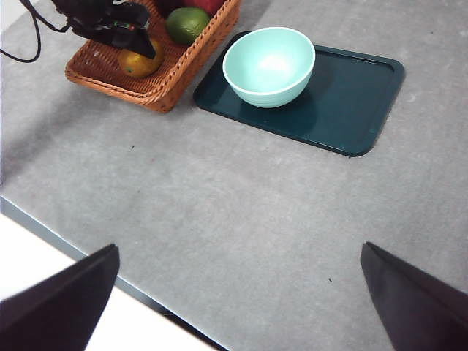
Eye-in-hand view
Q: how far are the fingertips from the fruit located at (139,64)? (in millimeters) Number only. 443
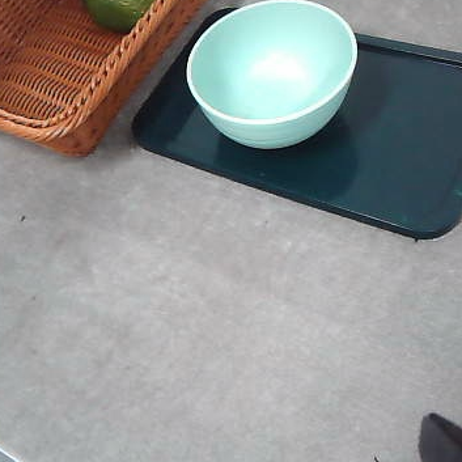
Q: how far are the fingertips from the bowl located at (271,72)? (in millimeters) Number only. 401
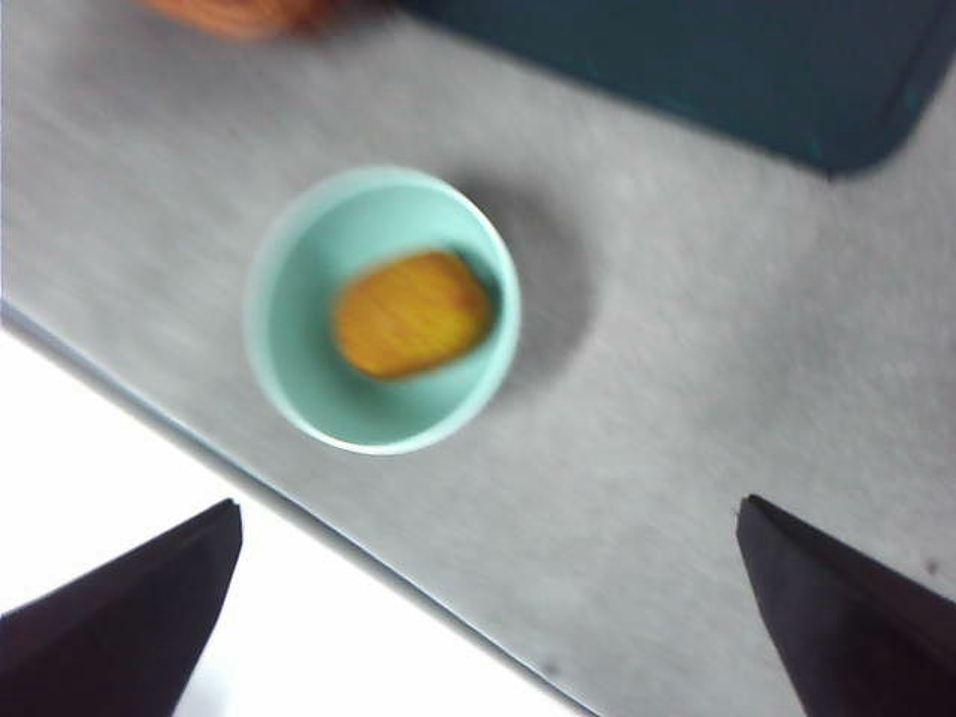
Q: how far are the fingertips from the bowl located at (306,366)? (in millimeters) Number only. 207
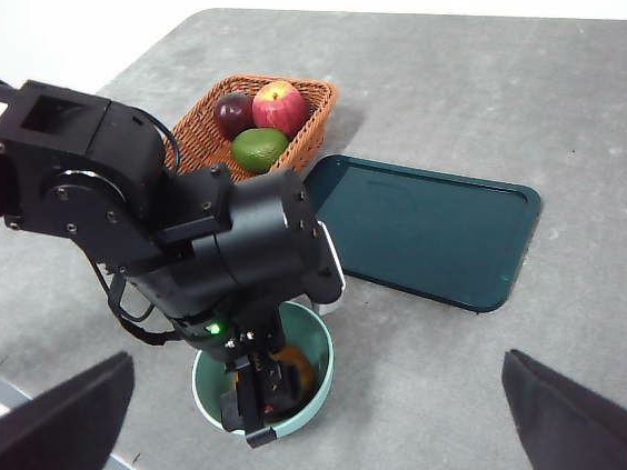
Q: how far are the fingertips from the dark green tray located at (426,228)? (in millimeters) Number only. 426
